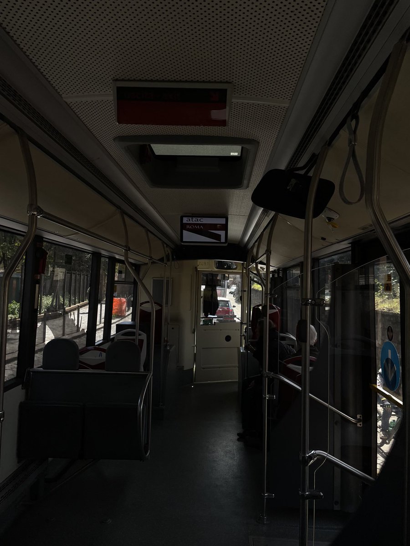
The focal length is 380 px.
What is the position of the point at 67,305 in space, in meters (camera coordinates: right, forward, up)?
(-1.75, 4.76, -0.41)

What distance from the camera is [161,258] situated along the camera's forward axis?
290 inches

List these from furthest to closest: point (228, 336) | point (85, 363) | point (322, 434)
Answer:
point (228, 336)
point (85, 363)
point (322, 434)

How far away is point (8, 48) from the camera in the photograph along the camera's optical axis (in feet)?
4.06

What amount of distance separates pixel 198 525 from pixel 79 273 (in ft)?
11.3

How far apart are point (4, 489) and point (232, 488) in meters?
1.98

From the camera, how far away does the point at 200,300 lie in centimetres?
770

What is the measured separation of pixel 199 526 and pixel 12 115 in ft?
10.2

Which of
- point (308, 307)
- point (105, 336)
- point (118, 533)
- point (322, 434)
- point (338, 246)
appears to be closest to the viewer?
point (308, 307)

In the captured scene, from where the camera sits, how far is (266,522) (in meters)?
3.02

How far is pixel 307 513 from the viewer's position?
1.69 meters

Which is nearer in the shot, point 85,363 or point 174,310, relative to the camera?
point 85,363

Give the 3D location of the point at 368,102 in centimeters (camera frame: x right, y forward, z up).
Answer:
(62, 142, 64)

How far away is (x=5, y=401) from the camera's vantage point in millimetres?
3146

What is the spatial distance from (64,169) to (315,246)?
8.74 ft

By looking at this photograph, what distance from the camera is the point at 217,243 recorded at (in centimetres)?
423

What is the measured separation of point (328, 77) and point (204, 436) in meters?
4.53

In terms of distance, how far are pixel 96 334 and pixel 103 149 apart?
4406 mm

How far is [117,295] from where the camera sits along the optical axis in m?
6.81

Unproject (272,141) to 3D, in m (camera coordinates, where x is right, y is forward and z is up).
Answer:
(0.36, 1.99, 0.70)

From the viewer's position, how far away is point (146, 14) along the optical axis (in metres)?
1.08

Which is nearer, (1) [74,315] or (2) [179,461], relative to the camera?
(2) [179,461]

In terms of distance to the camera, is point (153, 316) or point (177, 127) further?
point (153, 316)
